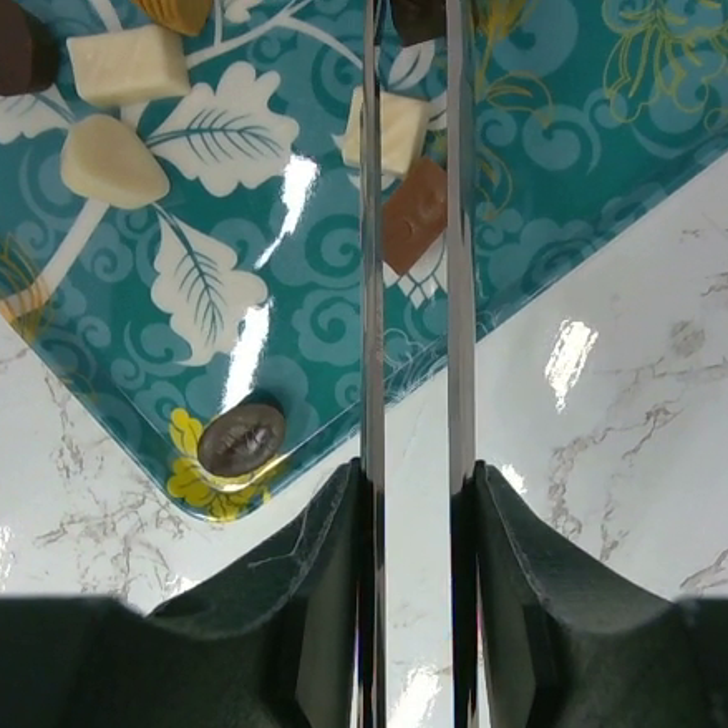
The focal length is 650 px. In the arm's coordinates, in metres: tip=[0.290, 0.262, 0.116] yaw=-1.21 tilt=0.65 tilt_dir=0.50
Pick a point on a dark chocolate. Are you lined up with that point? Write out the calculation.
Dark chocolate: at (417, 209)
Going straight down, the gripper lands at: (449, 385)
Gap right in the image ≈ -0.009 m
Gap up in the image ≈ 0.064 m
Image right, in the arm's axes = (cos(yaw), sin(yaw)) = (cos(-1.21), sin(-1.21)) = (0.353, -0.936)
Image up, in the arm's axes = (-sin(yaw), cos(yaw)) = (0.936, 0.353)
Move = gap right × image right + gap up × image up = -0.009 × (0.353, -0.936) + 0.064 × (0.936, 0.353) = (0.057, 0.031) m
New position = tip + move = (0.290, 0.262) + (0.057, 0.031) = (0.347, 0.293) m
Distance to move = √(0.057² + 0.031²) = 0.065 m
Lined up (within 0.02 m)? 0.065 ≥ 0.02, so no
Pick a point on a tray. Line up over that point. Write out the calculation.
Tray: at (612, 93)
Going straight down, the gripper lands at: (449, 385)
Gap right in the image ≈ 0.056 m
Gap up in the image ≈ 0.102 m
Image right, in the arm's axes = (cos(yaw), sin(yaw)) = (cos(-1.21), sin(-1.21)) = (0.353, -0.936)
Image up, in the arm's axes = (-sin(yaw), cos(yaw)) = (0.936, 0.353)
Move = gap right × image right + gap up × image up = 0.056 × (0.353, -0.936) + 0.102 × (0.936, 0.353) = (0.115, -0.016) m
New position = tip + move = (0.290, 0.262) + (0.115, -0.016) = (0.405, 0.246) m
Distance to move = √(0.115² + (-0.016)²) = 0.116 m
Lined up already (within 0.02 m)? 0.116 ≥ 0.02, so no
